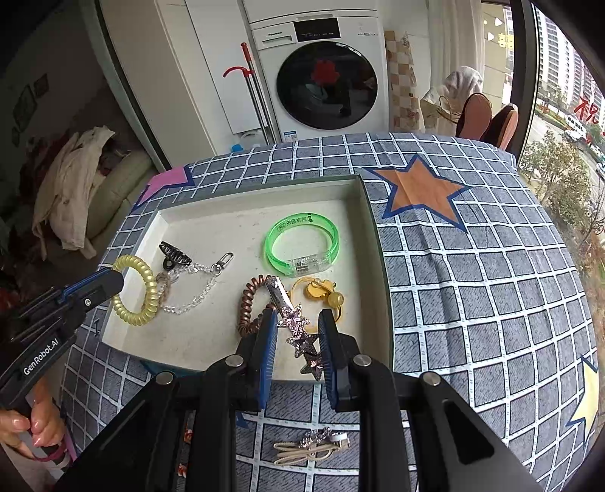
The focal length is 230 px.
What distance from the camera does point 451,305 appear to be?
0.170 meters

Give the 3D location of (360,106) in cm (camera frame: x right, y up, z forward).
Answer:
(32.4, 76.6, 96.5)

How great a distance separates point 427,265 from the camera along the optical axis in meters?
0.201

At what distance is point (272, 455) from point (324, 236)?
0.699ft

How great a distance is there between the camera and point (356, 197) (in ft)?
0.865

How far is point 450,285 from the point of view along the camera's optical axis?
0.180 meters

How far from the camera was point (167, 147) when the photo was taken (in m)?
0.886

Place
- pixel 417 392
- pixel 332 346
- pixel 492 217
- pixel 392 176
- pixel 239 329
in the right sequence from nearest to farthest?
1. pixel 417 392
2. pixel 332 346
3. pixel 239 329
4. pixel 492 217
5. pixel 392 176

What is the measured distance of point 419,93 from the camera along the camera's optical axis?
903 mm

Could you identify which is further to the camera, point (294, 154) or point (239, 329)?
point (294, 154)

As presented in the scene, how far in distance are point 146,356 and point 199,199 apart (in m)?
0.208

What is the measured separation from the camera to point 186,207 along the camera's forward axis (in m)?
0.294

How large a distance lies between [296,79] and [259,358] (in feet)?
3.917

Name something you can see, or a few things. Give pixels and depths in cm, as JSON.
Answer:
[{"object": "checked cloth", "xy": [473, 284], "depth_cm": 17.8}, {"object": "star hair clip", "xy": [298, 333], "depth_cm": 12.3}]

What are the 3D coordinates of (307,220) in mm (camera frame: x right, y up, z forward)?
(13, 41, 253)

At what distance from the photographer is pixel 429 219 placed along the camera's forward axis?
9.18 inches

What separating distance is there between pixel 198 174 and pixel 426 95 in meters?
0.850

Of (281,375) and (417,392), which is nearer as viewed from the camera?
(417,392)
